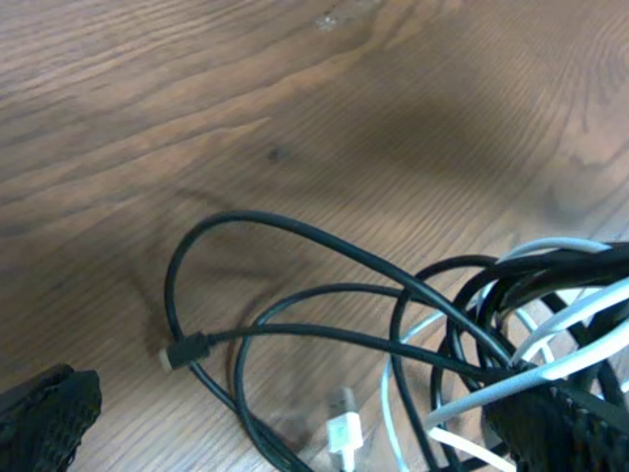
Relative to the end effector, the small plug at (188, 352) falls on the left.
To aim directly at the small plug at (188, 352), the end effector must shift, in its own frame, down.
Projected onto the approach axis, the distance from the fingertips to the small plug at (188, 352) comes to 0.089 m.
